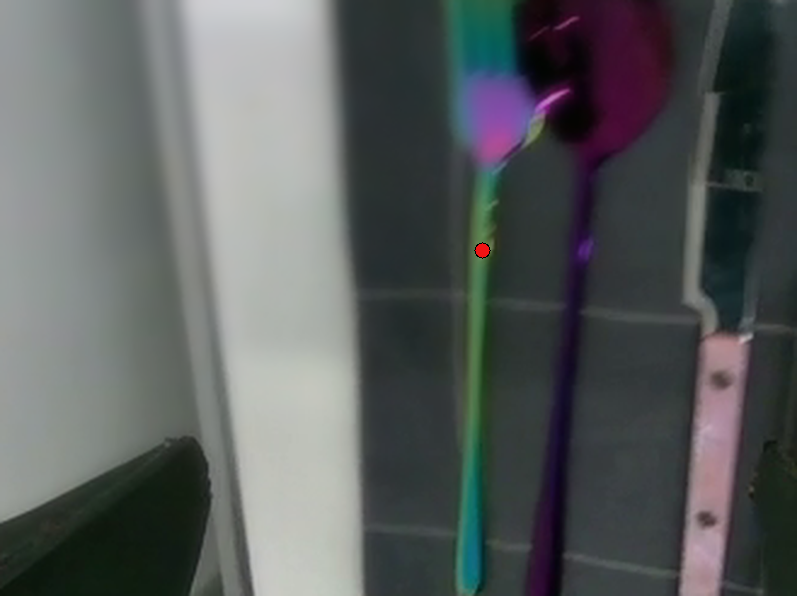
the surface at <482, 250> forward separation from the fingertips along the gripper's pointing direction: 11.5 centimeters.
